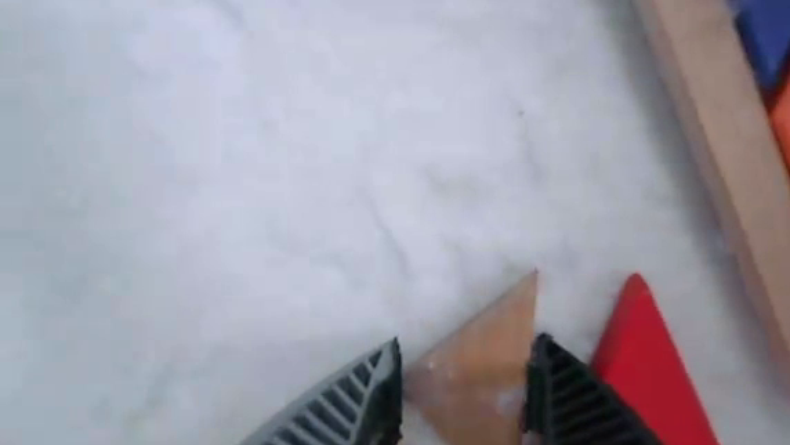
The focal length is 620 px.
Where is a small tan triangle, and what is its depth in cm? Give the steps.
Pixel: (482, 383)
Edges: (406, 380), (524, 388)
Span in pixels = √((524 - 406)² + (388 - 380)²) = 118 px
Real span ≈ 2.2 cm
Distance = focal length × real span / span in pixels = 620 × 2.2 / 118 = 11.6 cm
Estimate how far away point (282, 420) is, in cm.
9.9
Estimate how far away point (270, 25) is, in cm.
10.8
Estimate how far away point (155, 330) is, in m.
0.127
